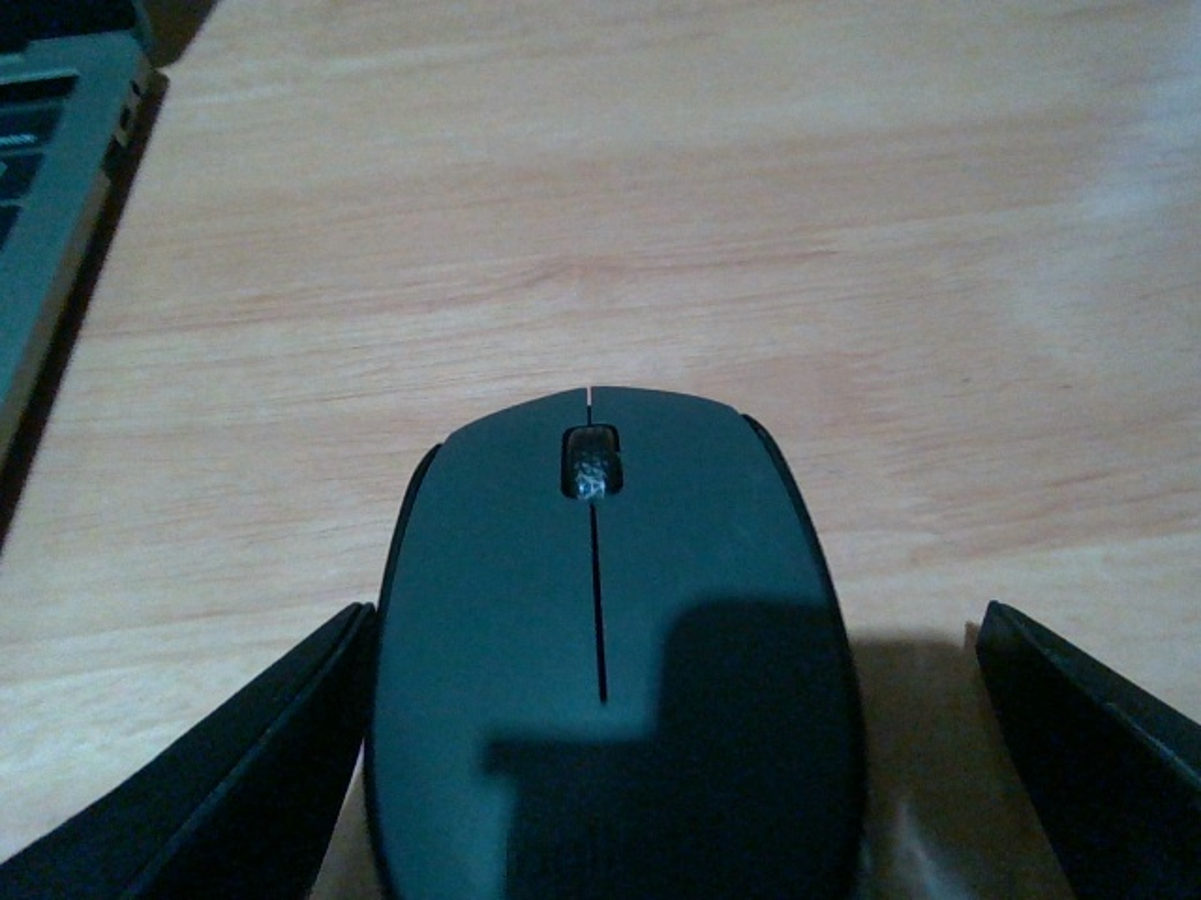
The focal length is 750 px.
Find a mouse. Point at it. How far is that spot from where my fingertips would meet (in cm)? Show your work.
Where the fingertips would meet: pixel (659, 626), depth ≈ 10.0 cm
Mouse: pixel (616, 659), depth ≈ 8.2 cm
Forward = object depth − fingertip depth = 8.2 − 10.0 = -1.8 cm
Right of the fingertips ≈ -0.6 cm
Down from the fingertips ≈ -0.1 cm
Straight-line distance = √(forward² + right² + down²) = √((-1.8)² + (-0.6)² + (-0.1)²) = 1.9 cm
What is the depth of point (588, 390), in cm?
11.8
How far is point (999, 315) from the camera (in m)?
0.140
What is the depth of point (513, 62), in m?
0.196
